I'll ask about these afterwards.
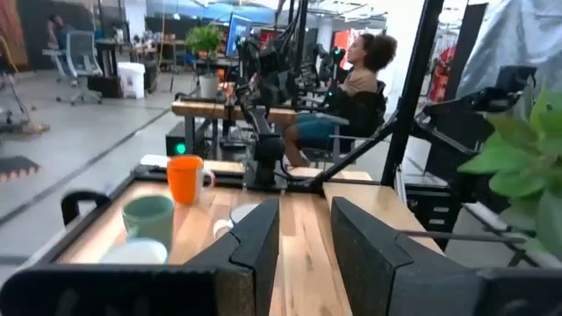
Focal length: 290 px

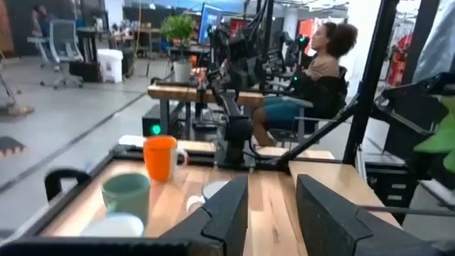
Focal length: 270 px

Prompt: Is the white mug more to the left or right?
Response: left

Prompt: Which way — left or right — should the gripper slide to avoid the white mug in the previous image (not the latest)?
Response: right

